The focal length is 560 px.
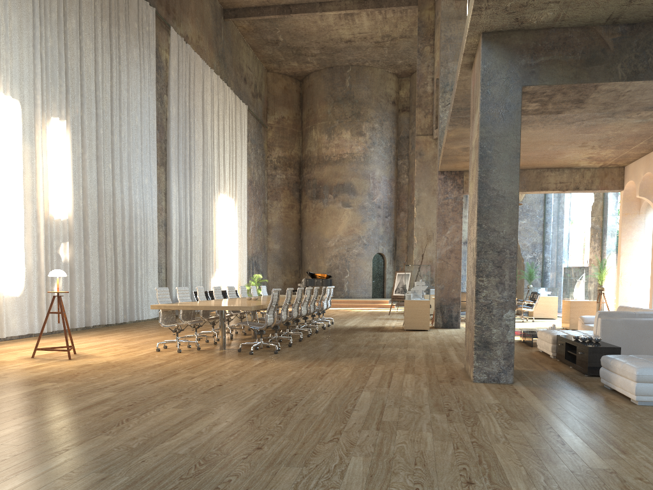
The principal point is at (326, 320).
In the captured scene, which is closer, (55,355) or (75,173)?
(55,355)

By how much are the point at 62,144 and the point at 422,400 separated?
10.0 meters

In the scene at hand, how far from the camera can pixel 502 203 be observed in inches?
244

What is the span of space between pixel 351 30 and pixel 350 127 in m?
4.79

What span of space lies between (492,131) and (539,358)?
3742mm

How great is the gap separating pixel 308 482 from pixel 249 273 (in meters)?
22.7

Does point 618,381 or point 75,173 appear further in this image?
point 75,173

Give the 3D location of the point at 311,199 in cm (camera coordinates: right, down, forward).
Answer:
(-76, -615, 2839)

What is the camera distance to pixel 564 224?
1119 inches

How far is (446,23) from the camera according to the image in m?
13.5

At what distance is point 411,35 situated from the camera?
77.7 ft

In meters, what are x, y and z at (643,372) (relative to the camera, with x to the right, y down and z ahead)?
(2.93, 0.47, 5.17)

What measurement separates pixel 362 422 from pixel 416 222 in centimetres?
1702

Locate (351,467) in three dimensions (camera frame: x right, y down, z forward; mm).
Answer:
(153, 892, 3413)

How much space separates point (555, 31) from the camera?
599 centimetres

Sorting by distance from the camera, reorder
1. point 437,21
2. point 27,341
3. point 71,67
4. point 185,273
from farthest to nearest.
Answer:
point 437,21, point 185,273, point 71,67, point 27,341

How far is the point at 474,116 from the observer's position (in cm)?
668

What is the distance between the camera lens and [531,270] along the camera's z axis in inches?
745

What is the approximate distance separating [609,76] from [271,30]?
67.2 feet

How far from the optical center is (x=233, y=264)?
74.5 feet

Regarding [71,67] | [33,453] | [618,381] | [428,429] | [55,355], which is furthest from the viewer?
[71,67]

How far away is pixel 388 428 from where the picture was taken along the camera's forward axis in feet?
14.2

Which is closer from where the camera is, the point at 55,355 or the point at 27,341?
the point at 55,355
